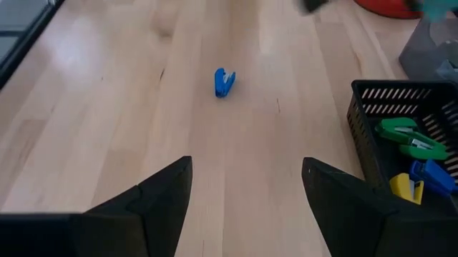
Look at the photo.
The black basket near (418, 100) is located 0.266 metres from the end effector's fingertips.
